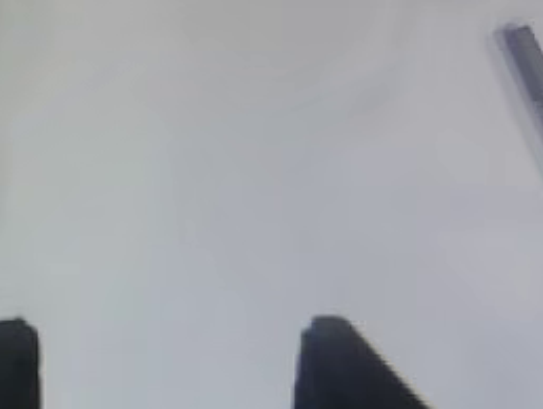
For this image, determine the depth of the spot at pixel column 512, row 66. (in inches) approximately 19 inches
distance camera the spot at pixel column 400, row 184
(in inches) approximately 18 inches
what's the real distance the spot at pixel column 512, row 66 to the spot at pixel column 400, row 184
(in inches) approximately 3 inches
